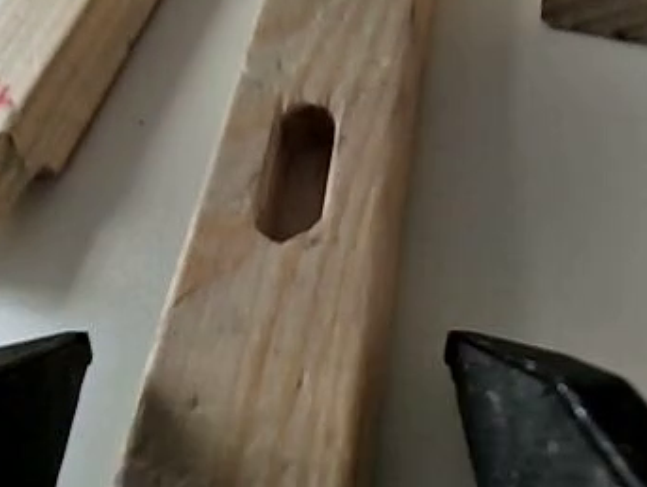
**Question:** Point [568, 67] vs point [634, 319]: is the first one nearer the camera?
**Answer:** No.

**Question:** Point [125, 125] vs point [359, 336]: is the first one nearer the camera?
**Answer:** No.

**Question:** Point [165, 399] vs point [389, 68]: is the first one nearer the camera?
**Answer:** Yes.

